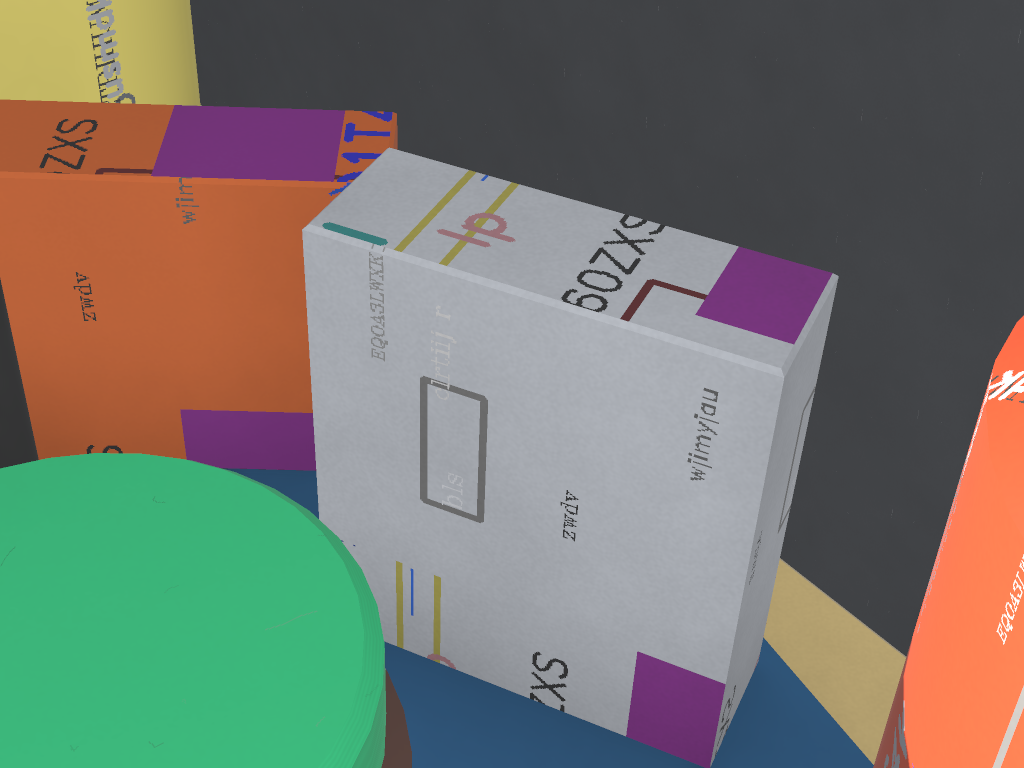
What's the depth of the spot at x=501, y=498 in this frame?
about 9.9 inches
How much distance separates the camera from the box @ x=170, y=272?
about 11.4 inches
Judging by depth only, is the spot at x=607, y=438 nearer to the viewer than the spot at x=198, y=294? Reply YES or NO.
YES
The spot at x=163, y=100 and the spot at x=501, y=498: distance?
about 6.2 inches
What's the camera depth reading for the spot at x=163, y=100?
about 14.1 inches
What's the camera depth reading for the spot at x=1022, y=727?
about 5.7 inches
